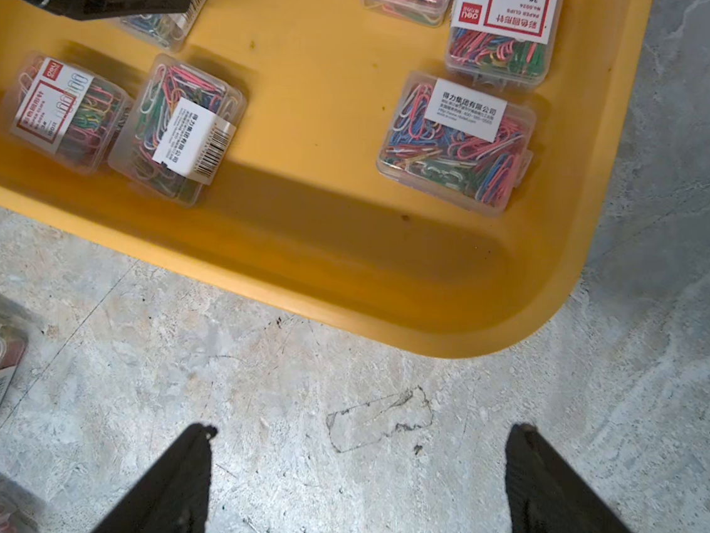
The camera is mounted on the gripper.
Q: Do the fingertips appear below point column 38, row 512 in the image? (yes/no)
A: no
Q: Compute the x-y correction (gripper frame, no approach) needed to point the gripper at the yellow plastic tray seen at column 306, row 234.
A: left 27 millimeters and down 30 millimeters
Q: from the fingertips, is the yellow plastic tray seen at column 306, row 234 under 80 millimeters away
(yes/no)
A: no
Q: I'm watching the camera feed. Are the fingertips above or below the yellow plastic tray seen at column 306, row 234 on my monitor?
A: below
